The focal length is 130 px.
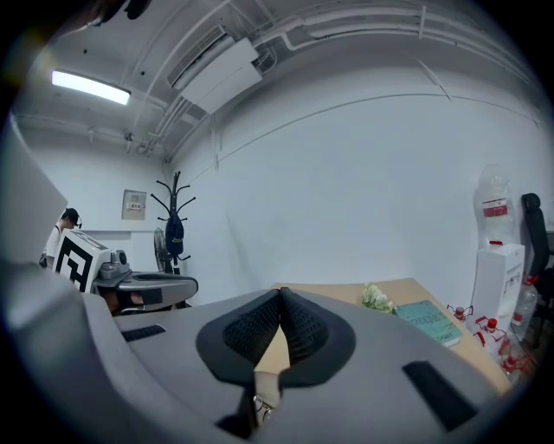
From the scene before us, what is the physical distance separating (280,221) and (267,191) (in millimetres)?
334

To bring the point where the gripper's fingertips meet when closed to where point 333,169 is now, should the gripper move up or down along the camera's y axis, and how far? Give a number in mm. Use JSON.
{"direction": "up", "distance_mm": 480}

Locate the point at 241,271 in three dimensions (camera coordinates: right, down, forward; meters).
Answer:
(-0.415, 0.555, 1.391)

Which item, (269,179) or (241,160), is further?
(241,160)

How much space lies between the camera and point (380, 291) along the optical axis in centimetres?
46.4

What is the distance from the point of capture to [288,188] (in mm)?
1158

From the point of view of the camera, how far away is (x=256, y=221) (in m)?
1.312

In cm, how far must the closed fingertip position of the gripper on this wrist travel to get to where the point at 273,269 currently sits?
115.5

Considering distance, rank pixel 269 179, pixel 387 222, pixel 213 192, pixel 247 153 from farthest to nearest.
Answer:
1. pixel 213 192
2. pixel 247 153
3. pixel 269 179
4. pixel 387 222

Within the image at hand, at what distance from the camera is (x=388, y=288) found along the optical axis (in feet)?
2.112

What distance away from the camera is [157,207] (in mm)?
2461

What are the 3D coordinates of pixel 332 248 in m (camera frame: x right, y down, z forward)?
(0.413, 0.200, 0.955)

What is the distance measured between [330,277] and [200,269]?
187.3 cm

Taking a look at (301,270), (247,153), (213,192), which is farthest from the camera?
(213,192)

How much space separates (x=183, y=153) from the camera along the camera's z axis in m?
2.406

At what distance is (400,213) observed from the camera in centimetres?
73.5

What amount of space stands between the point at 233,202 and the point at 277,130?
0.952m

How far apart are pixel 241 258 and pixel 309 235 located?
2.619ft

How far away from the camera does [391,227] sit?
0.763 m

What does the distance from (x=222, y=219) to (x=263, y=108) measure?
153.5 centimetres

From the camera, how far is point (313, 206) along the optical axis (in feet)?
3.425

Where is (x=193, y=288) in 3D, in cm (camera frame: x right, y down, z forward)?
(-12.0, 9.3, 15.4)

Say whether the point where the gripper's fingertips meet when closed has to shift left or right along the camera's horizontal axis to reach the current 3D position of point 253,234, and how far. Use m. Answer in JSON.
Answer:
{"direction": "left", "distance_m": 0.257}

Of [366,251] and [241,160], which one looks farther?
[241,160]

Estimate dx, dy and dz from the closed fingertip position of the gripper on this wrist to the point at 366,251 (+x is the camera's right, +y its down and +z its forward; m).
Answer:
(0.642, 0.155, 0.732)

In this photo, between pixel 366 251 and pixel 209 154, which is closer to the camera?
pixel 366 251

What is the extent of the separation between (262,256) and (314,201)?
0.708m
